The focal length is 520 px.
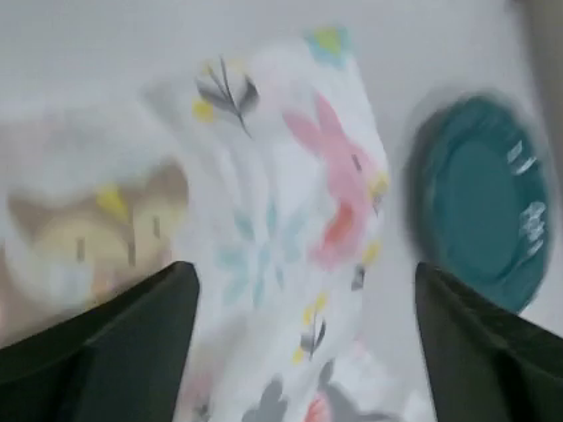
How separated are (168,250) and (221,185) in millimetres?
49

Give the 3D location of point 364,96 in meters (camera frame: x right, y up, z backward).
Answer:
(0.060, 0.083, -0.377)

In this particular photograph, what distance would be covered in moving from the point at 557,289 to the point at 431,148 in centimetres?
26.5

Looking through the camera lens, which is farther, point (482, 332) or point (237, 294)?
point (237, 294)

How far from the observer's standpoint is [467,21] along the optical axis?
1.545 feet

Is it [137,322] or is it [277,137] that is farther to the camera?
[277,137]

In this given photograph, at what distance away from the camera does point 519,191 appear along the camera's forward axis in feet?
1.602

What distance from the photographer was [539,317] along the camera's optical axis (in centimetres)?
51.9

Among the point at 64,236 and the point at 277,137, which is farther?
the point at 277,137

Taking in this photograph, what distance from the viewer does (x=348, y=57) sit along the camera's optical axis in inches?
14.60

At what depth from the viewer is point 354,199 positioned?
14.30 inches

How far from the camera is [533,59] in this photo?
1.801 feet

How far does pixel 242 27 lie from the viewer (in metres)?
0.317

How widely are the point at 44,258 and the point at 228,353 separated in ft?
0.359

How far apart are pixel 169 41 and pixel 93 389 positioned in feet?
0.780

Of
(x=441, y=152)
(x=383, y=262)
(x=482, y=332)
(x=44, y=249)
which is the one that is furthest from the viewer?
(x=441, y=152)

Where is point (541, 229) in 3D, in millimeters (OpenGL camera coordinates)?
(258, -18, -496)

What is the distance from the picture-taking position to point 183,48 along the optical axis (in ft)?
0.961

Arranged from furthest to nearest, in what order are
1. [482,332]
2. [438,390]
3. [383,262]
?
[383,262] > [438,390] > [482,332]

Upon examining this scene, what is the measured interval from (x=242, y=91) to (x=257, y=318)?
0.135m

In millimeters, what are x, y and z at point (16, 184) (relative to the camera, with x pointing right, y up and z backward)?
(-116, 12, -238)

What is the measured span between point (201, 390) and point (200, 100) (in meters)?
0.159

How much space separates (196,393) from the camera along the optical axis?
0.280m
